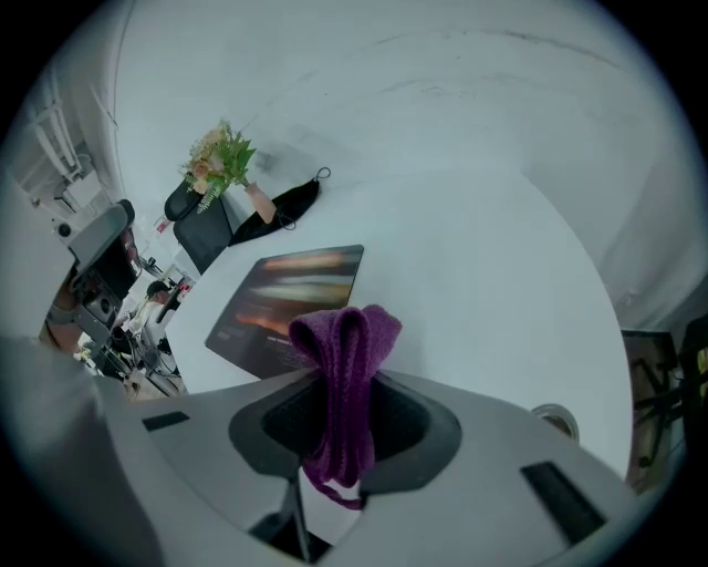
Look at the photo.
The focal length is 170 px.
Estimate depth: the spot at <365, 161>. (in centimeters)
38.7 centimeters
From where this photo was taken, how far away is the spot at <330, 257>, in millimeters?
248 millimeters
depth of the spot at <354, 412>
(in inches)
3.4 inches
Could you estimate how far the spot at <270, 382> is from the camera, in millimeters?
78 millimeters
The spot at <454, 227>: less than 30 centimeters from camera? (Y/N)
Y
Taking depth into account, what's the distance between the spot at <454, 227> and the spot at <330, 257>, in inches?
7.3 inches
